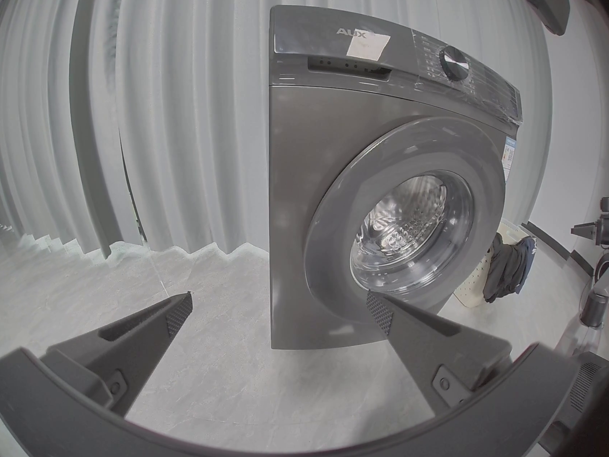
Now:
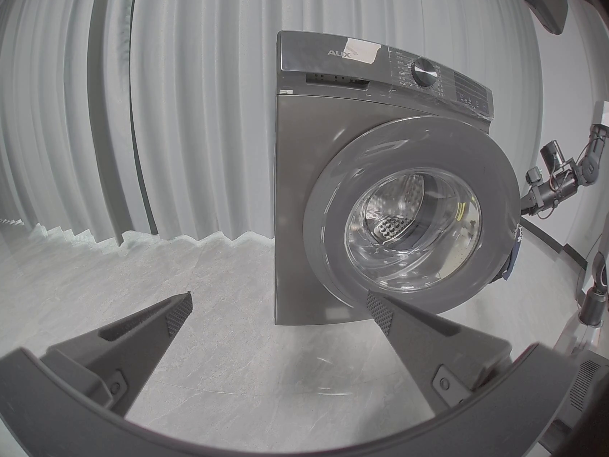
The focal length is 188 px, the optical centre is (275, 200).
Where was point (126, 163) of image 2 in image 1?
[115, 167]
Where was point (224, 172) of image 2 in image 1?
[218, 177]
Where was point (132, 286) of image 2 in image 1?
[122, 299]
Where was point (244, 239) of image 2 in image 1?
[240, 251]
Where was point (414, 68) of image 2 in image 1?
[444, 57]
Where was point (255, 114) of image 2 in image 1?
[252, 113]
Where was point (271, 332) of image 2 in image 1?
[267, 355]
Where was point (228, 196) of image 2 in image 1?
[222, 203]
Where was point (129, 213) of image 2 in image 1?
[117, 222]
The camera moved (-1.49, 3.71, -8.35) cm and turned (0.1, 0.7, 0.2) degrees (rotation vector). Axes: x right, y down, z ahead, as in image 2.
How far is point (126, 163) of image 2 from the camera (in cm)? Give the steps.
In image 1: (115, 167)
Lens distortion: too large to triangulate
Estimated depth ≈ 83.2 cm
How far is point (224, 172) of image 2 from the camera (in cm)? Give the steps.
In image 1: (218, 177)
Lens distortion: small
Corrected for the turn = (218, 177) rotated by (-0.1, -0.7, -0.2) degrees = (215, 177)
Shift in x = 215 − 224 = -9 px, too small to triangulate
Estimated depth ≈ 89.8 cm
